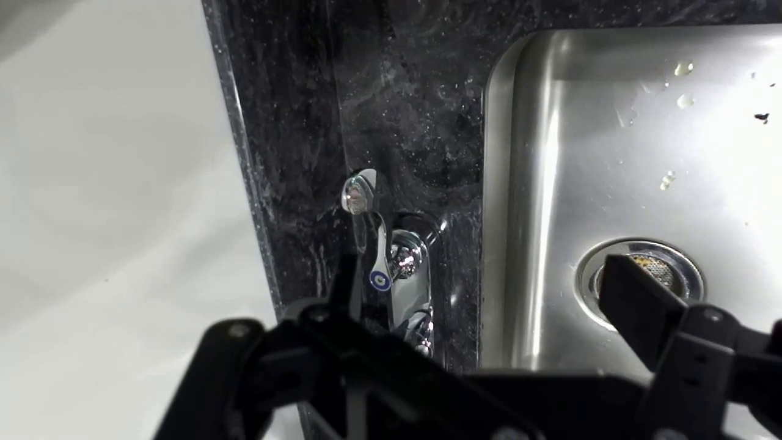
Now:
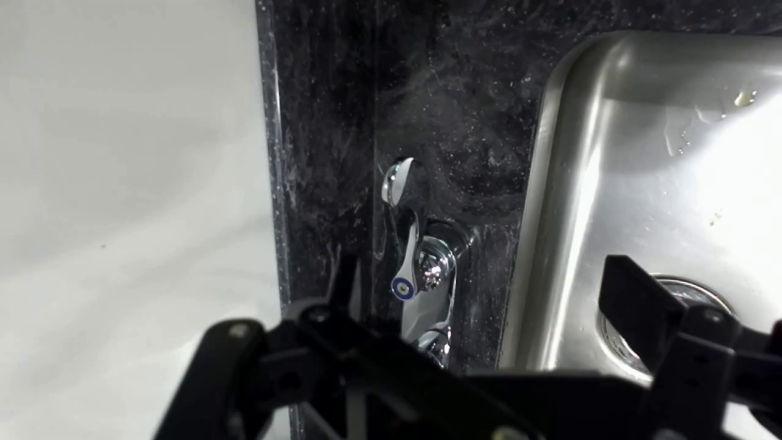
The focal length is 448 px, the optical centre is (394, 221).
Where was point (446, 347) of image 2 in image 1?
[430, 324]
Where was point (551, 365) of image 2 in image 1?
[537, 332]
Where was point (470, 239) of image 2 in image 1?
[440, 227]
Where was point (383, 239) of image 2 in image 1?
[364, 234]
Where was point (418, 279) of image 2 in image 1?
[393, 270]
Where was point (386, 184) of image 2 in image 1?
[346, 196]
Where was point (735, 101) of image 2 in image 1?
[675, 72]
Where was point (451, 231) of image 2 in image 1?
[422, 222]
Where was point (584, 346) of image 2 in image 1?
[566, 310]
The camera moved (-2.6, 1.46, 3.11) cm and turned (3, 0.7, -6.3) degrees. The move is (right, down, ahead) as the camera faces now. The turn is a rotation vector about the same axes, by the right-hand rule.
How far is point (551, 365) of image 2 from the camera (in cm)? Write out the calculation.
Match in image 1: (537, 332)
Lens distortion: small
With the camera's turn undone = (537, 332) rotated by (-3, -0.7, 6.3) degrees = (519, 372)
Disparity in x = 519 - 551 = -32 px
Pixels from centre = 519 - 394 = 125 px
Depth = (focal length × move right - pixels from centre × move ahead) / disparity = (448 × (-2.6) - 125 × 3.11) / (-32) = (-1164.8 - 388.75) / (-32) = -1553.55 / (-32) = 48.5 cm
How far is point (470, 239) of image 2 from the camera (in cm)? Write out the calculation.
Match in image 1: (440, 227)
Lens distortion: small
With the camera's turn undone = (440, 227) rotated by (-3, -0.7, 6.3) degrees = (432, 255)
Disparity in x = 432 - 470 = -38 px
Pixels from centre = 432 - 394 = 38 px
Depth = (focal length × move right - pixels from centre × move ahead) / disparity = (448 × (-2.6) - 38 × 3.11) / (-38) = (-1164.8 - 118.18) / (-38) = -1282.98 / (-38) = 33.8 cm
